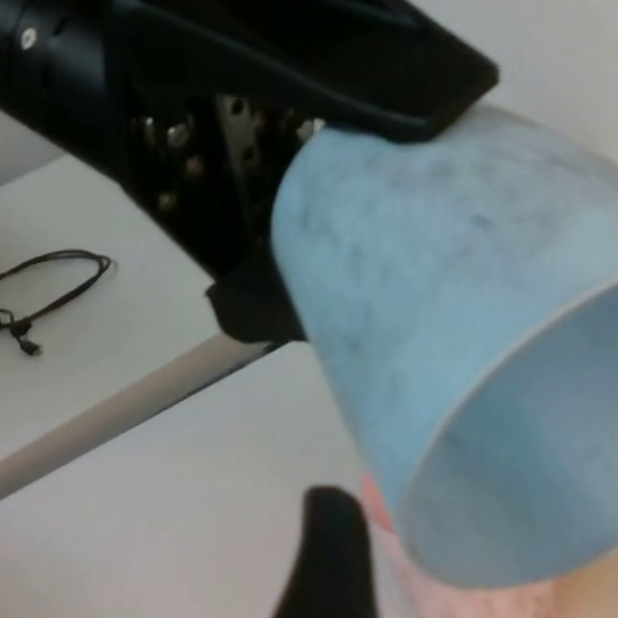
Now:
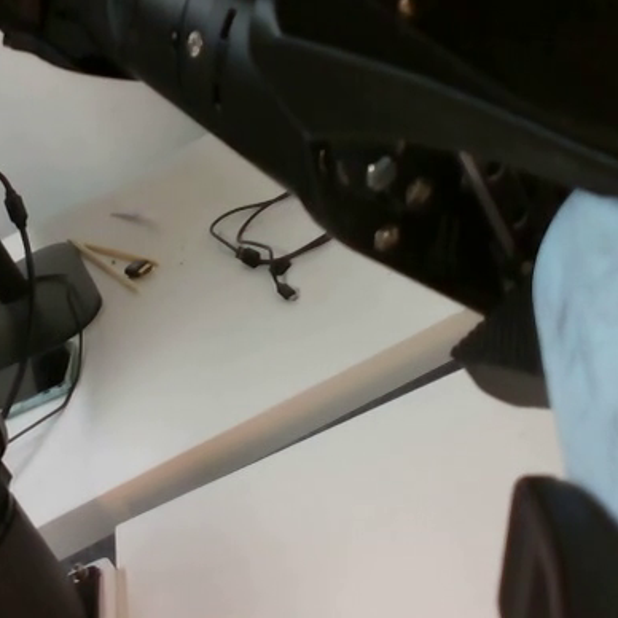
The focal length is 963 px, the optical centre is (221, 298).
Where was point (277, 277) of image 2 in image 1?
[20, 337]
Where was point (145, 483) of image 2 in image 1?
out of view
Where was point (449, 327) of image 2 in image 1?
[183, 364]
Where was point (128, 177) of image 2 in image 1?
out of view
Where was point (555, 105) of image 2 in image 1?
moved
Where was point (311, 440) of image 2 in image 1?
[66, 468]
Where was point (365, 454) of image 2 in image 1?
[119, 472]
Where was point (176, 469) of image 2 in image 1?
out of view
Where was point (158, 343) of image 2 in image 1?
out of view
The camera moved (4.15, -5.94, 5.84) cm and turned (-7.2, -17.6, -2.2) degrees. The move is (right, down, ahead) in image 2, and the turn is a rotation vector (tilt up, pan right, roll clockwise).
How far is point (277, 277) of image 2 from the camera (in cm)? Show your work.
In image 1: (20, 337)
Lens distortion: small
Corrected for the turn = (20, 337) rotated by (7.2, 17.6, 2.2) degrees = (320, 213)
Shift in y = 213 - 277 = -64 px
Pixels from centre = 213 - 298 = -85 px
Depth = (focal length · move down - pixels from centre · move ahead) / shift = (963 · (-5.94) - (-85) · 5.84) / (-64) = (-5720.22 - (-496.4)) / (-64) = -5223.82 / (-64) = 81.6 cm
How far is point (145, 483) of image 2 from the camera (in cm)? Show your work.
In image 1: out of view, so can't triangulate
Depth by eye ≈ 66.7 cm
